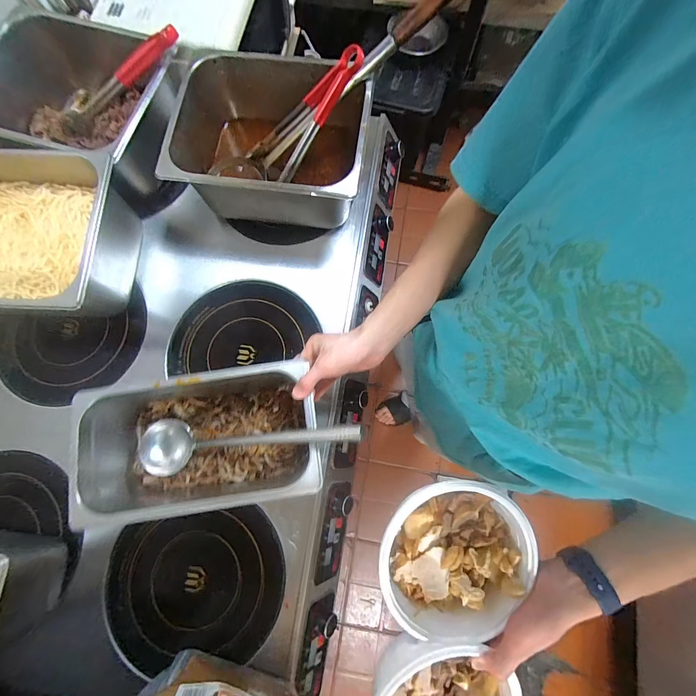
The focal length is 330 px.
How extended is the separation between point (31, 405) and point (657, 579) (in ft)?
3.05

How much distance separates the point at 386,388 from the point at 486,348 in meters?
1.14

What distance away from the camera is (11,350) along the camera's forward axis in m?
0.61

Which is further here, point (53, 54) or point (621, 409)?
point (53, 54)

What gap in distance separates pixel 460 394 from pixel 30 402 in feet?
2.43

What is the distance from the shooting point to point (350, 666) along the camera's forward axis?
4.180 ft

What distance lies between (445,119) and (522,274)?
4.760 ft

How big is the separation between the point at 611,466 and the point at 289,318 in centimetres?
51.2

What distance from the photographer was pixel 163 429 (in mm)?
528

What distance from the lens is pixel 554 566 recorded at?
36.0 centimetres

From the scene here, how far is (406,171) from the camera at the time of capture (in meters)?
1.56

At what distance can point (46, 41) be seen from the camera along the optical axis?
0.65 metres

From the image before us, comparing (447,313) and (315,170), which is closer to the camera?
(447,313)

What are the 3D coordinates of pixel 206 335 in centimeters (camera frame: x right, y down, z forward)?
(-26.3, -2.4, 62.0)

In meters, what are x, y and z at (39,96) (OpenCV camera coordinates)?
(-0.678, -0.553, 0.736)

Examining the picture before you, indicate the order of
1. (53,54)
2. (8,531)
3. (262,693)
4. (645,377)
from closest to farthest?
(645,377) < (262,693) < (8,531) < (53,54)

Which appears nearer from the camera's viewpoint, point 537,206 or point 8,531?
point 537,206

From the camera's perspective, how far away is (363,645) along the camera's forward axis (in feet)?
4.37

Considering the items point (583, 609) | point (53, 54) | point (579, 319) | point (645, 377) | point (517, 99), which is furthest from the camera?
point (53, 54)

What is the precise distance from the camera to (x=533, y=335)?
0.926ft

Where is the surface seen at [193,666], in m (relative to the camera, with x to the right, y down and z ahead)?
(-0.219, 0.453, 0.474)

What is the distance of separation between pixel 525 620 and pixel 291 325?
52.1 centimetres

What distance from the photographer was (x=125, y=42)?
676 mm
